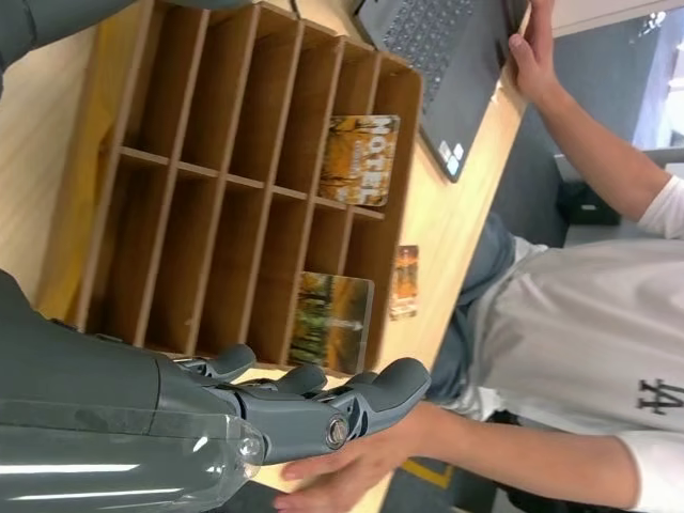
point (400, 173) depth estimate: 32.7 cm
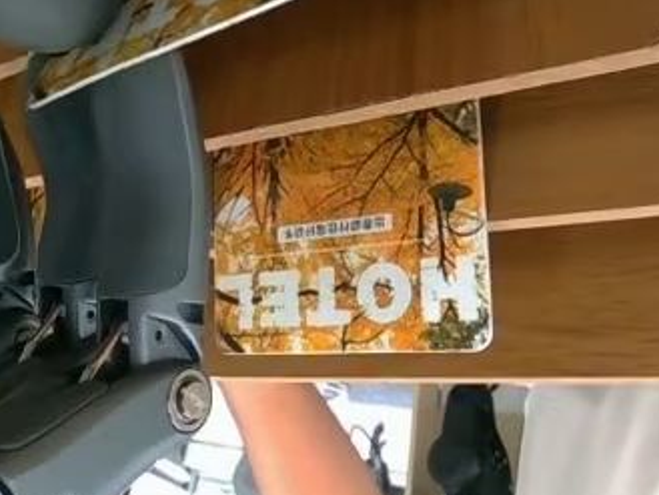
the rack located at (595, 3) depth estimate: 12.5 cm
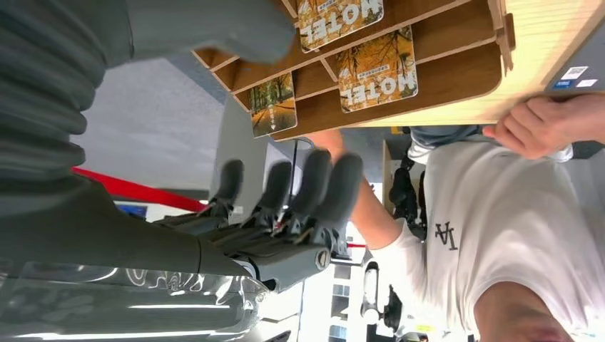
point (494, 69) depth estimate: 17.4 cm
